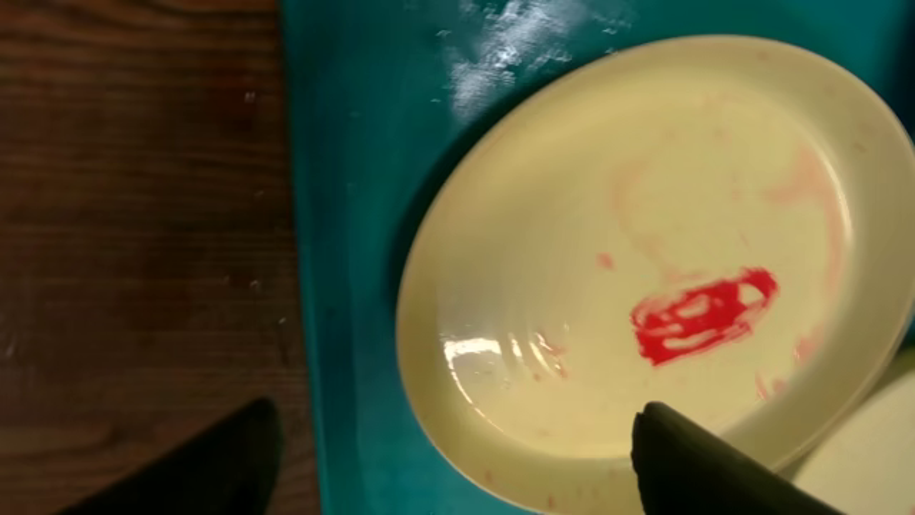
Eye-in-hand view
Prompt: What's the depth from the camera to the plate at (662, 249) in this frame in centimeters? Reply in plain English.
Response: The plate at (662, 249) sits about 17.1cm away.

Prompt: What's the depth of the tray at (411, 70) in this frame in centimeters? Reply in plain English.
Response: The tray at (411, 70) sits about 14.3cm away.

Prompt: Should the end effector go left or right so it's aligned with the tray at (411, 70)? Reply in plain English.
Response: Left for the tray at (411, 70).

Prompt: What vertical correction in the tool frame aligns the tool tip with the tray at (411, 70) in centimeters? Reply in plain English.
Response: Estimate: 6.1cm up.

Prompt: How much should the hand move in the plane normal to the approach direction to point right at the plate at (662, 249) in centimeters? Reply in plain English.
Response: 7.6cm to the right and 0.0cm up in the gripper frame.

